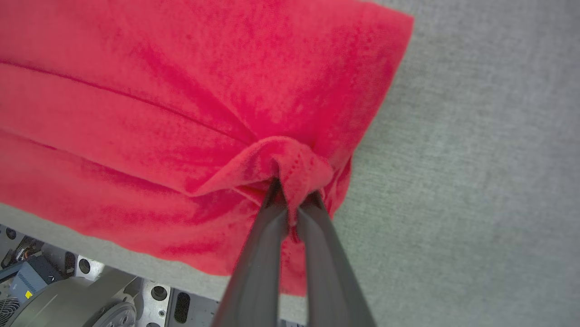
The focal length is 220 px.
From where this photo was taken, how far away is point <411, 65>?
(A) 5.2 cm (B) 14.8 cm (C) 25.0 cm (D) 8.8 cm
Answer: (D) 8.8 cm
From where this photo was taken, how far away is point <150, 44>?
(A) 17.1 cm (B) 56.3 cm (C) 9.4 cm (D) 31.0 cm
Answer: (C) 9.4 cm
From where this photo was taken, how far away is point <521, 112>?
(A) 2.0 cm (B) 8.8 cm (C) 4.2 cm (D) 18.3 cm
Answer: (B) 8.8 cm
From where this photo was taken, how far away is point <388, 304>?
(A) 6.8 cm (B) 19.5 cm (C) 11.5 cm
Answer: (C) 11.5 cm
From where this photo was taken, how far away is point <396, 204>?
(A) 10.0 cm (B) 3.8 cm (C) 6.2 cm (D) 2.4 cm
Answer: (A) 10.0 cm
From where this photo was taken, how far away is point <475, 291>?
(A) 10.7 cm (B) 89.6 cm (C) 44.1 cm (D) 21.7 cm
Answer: (A) 10.7 cm
